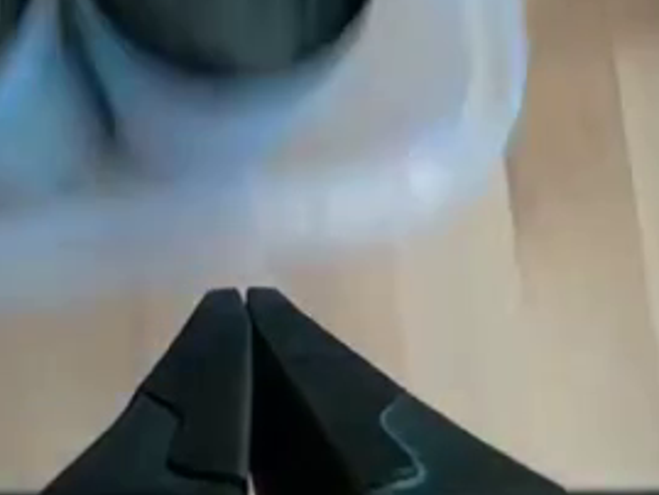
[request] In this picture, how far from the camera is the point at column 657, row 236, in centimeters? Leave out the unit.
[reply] 33.0
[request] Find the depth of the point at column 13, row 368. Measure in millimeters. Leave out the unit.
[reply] 280
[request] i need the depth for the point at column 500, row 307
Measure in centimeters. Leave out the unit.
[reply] 31.6
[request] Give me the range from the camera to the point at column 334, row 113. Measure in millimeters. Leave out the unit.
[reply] 308
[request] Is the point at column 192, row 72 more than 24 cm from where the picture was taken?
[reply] nope
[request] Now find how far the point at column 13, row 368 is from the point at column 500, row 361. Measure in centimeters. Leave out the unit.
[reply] 18.0
